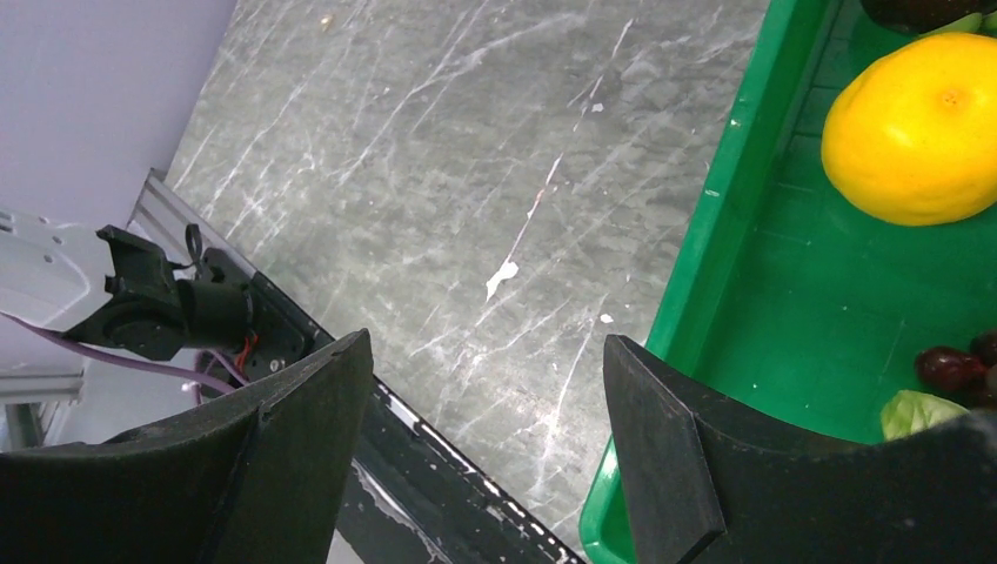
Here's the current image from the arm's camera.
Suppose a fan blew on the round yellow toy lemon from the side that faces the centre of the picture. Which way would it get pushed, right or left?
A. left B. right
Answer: B
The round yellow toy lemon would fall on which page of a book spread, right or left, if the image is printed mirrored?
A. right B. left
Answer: B
